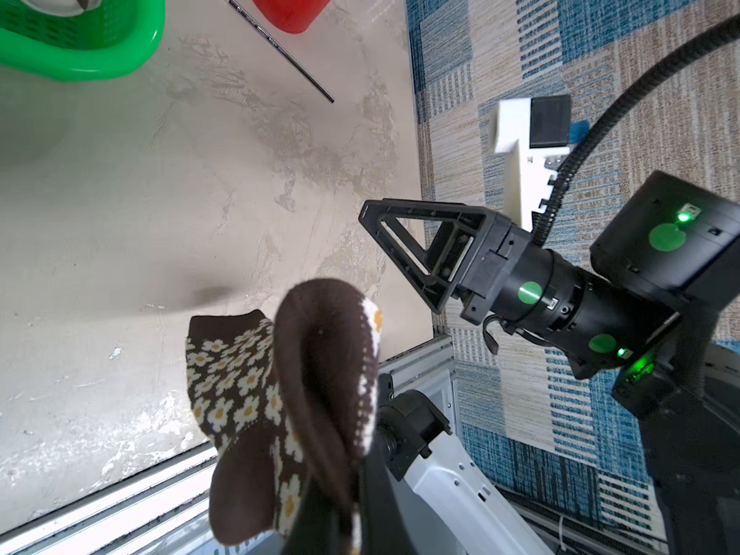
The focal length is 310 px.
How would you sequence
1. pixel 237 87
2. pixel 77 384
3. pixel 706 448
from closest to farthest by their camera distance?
pixel 706 448, pixel 77 384, pixel 237 87

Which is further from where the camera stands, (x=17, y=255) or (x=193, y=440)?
(x=193, y=440)

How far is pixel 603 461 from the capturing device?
52.7 cm

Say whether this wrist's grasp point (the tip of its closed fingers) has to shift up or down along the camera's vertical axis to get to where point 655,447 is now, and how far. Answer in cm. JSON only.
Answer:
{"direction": "down", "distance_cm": 4.7}

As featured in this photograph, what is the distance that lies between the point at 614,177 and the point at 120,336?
65.5cm

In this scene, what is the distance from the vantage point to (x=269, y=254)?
39.0cm

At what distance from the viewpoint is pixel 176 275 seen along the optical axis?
0.316 meters

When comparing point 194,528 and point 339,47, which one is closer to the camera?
point 194,528

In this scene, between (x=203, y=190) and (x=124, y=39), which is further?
(x=203, y=190)

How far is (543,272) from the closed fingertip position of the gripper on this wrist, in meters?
0.162

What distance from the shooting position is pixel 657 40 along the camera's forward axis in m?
0.425

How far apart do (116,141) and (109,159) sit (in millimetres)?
19

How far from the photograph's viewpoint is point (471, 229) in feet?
0.611

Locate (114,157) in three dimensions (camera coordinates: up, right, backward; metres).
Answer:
(0.106, -0.240, -0.282)

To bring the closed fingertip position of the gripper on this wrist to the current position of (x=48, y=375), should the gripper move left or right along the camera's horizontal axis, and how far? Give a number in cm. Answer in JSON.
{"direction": "left", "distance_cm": 26.2}

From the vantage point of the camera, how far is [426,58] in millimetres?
661

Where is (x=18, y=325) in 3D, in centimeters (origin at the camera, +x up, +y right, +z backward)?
(-3.6, -27.8, -23.7)

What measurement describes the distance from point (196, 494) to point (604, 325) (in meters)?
0.399

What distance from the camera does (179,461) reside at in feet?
1.026

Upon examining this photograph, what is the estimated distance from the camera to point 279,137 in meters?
0.407

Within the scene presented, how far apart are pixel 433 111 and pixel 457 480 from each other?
63.0 cm

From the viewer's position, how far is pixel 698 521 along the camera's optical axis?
7.34 inches

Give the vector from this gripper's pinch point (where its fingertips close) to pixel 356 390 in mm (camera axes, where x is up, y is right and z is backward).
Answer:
(24, 0, 25)

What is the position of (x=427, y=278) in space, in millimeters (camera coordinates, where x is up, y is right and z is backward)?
(0, 36, -201)

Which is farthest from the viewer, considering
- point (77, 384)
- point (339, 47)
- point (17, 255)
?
point (339, 47)

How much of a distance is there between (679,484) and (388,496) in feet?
0.730

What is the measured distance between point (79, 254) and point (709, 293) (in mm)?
447
